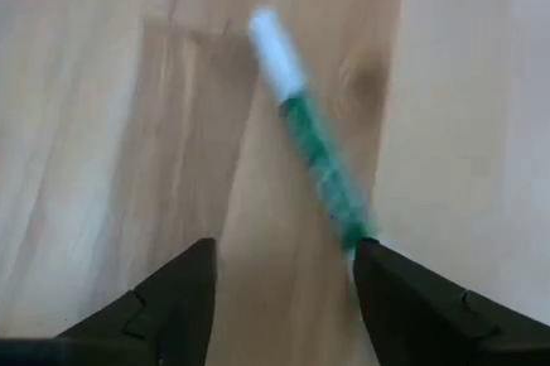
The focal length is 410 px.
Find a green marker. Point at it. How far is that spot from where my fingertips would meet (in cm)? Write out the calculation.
Where the fingertips would meet: pixel (289, 259), depth ~ 11.0 cm
Green marker: pixel (337, 189), depth ~ 12.4 cm
Forward = object depth - fingertip depth = 12.4 - 11.0 = 1.4 cm
Right of the fingertips ~ 1.6 cm
Down from the fingertips ~ -1.8 cm
Straight-line distance = sqrt(forward**2 + right**2 + down**2) = sqrt(1.4**2 + 1.6**2 + (-1.8)**2) = 2.8 cm
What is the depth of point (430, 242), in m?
0.13
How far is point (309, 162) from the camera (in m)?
0.13
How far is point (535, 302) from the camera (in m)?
0.13
